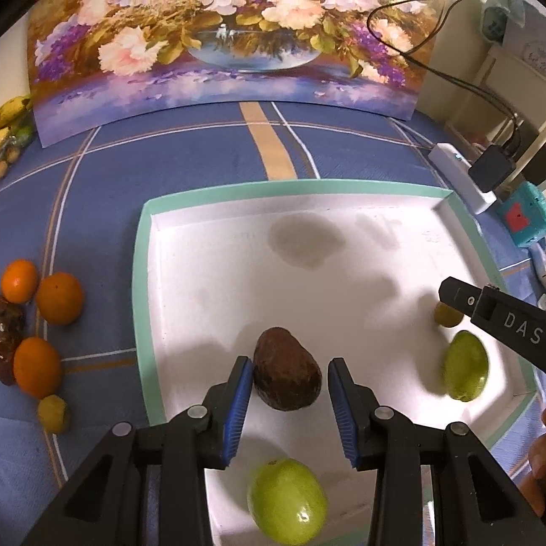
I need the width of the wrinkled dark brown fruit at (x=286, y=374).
Something like 0.041 m.
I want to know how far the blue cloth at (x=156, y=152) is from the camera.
About 0.202 m.
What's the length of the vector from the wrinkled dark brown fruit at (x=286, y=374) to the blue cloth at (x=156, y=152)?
My estimate is 0.236 m.
